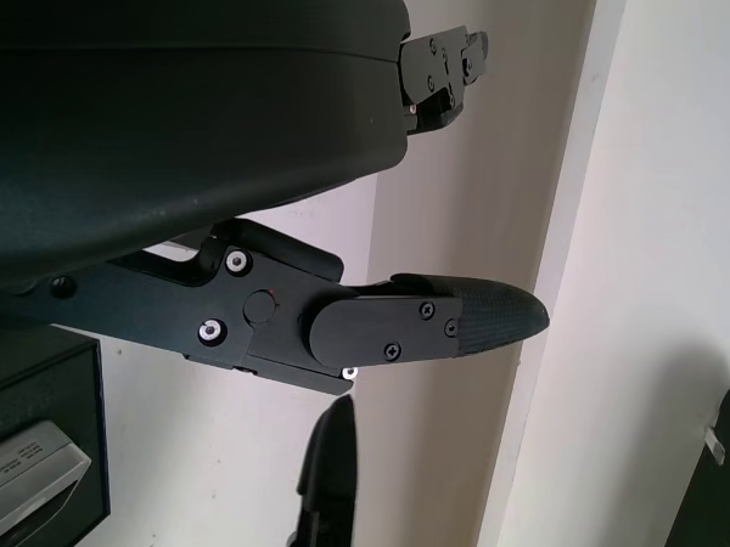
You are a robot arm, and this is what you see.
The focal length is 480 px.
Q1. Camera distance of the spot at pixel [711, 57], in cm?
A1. 34.3 cm

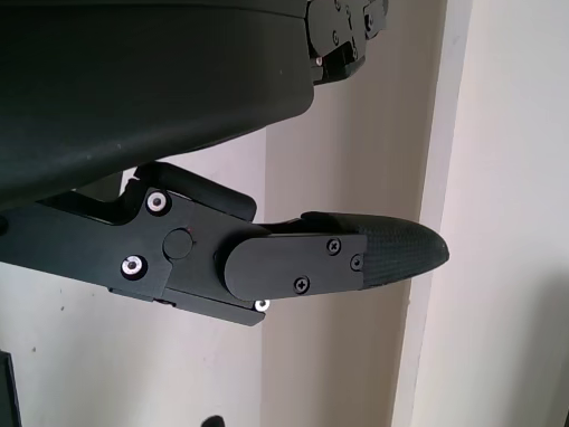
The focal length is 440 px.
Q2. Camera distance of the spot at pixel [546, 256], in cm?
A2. 42.2 cm

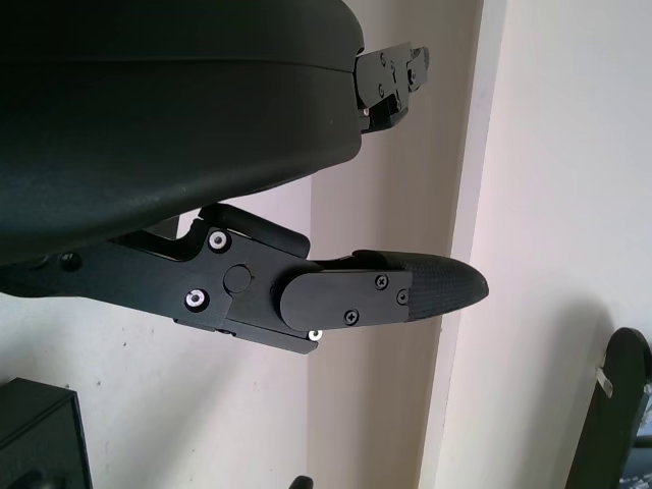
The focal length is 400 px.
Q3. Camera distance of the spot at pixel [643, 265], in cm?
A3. 41.3 cm

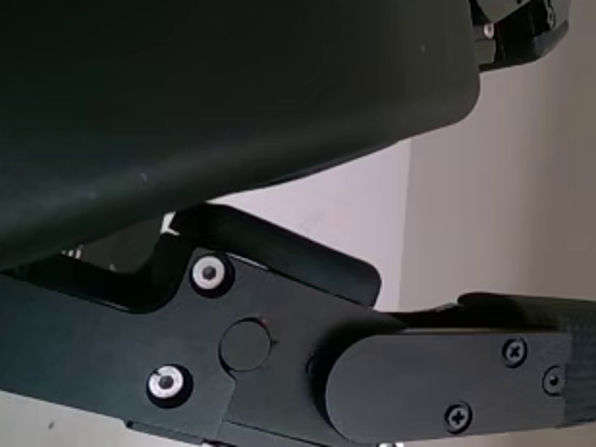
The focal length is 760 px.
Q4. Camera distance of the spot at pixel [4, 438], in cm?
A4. 19.8 cm

